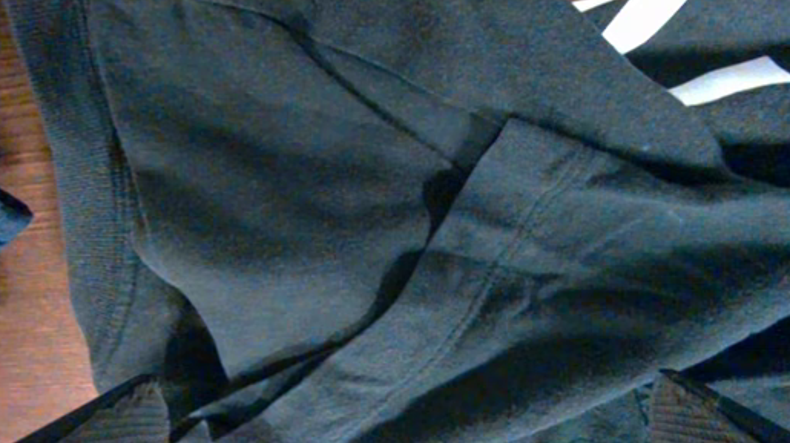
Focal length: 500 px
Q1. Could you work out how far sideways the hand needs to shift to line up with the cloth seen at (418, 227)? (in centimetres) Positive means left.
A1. -0.3

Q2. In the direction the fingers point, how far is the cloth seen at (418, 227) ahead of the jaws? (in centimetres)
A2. 5.8

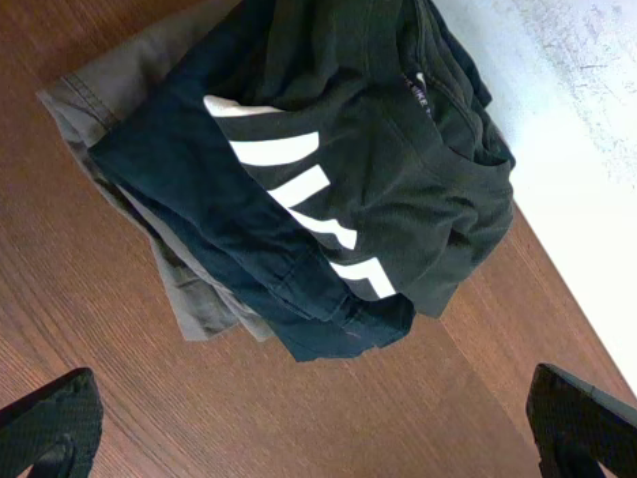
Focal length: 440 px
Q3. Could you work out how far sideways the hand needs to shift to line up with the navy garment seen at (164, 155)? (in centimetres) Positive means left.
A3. 9.8

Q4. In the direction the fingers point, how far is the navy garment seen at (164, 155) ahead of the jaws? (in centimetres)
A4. 20.2

